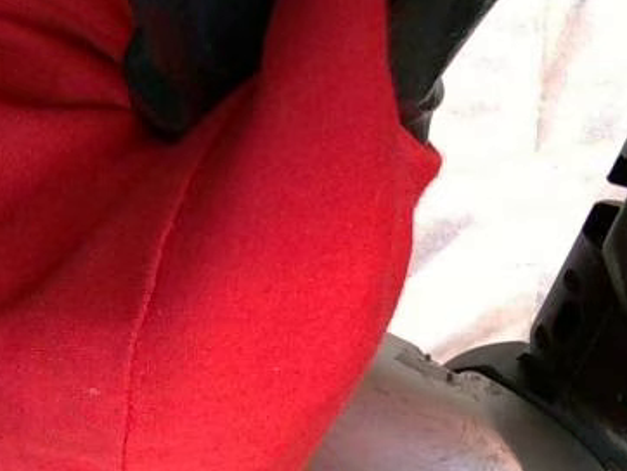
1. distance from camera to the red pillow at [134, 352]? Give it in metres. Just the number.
0.068
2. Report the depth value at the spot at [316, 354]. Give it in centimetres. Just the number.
7.2
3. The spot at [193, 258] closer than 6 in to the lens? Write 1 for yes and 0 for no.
1
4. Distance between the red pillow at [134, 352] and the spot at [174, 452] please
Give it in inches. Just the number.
0.6
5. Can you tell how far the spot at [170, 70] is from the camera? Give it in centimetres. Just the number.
6.6
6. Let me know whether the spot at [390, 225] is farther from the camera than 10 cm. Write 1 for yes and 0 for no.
0
